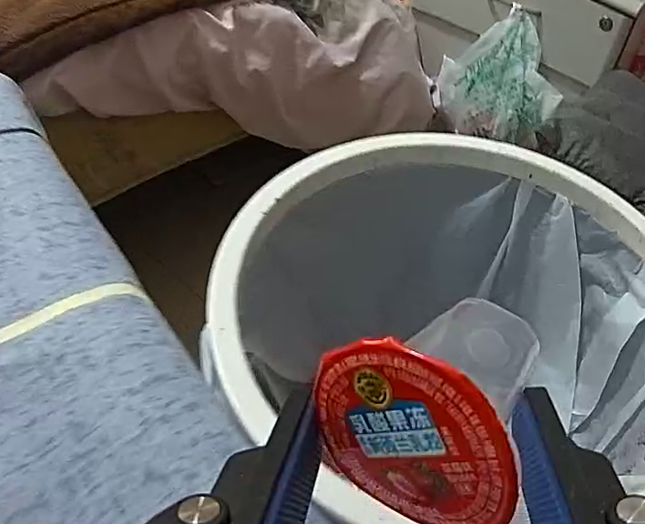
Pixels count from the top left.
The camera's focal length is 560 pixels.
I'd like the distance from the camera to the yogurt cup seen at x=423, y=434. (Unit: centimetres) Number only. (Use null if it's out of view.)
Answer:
9.9
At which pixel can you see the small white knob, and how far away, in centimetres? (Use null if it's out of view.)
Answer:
null
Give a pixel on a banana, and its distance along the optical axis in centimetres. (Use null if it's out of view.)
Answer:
null
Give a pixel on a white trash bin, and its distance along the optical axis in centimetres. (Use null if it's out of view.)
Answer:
x=240, y=251, 25.0 cm
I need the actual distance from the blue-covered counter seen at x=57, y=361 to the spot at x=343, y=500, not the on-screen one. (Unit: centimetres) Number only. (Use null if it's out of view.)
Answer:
11.6
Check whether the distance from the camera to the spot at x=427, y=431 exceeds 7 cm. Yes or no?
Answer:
Yes
